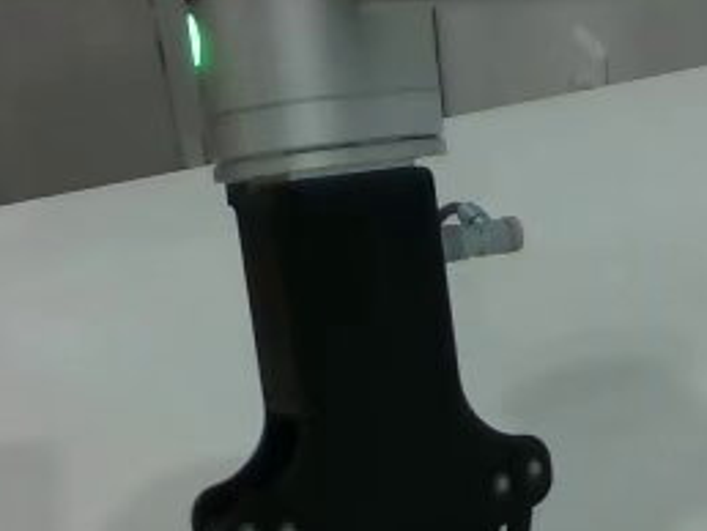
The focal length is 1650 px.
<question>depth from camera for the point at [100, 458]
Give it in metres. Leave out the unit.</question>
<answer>0.570</answer>
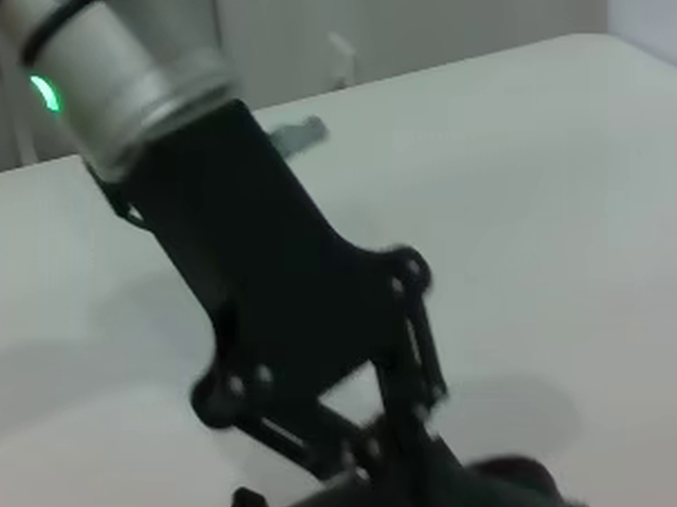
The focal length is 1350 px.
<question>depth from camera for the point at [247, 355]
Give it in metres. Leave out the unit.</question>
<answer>0.385</answer>
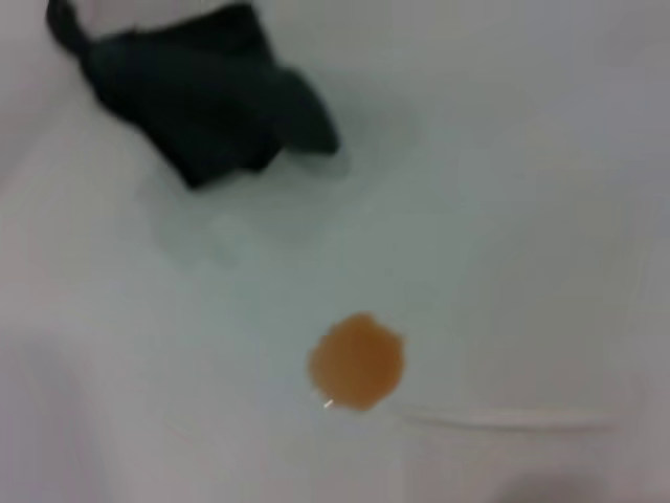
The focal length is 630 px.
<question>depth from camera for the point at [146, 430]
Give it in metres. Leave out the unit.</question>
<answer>0.260</answer>
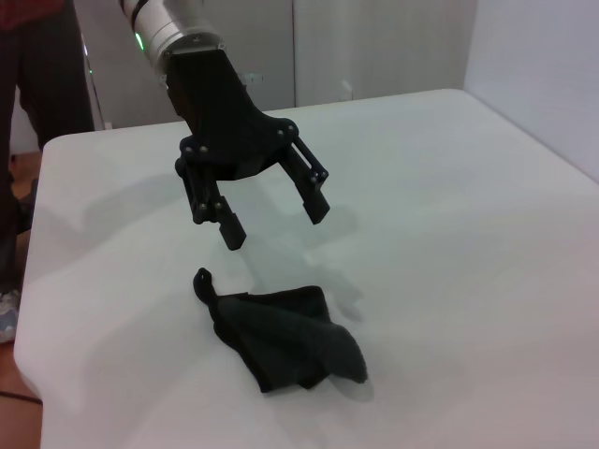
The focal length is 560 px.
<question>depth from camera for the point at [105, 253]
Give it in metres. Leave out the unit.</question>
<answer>0.515</answer>
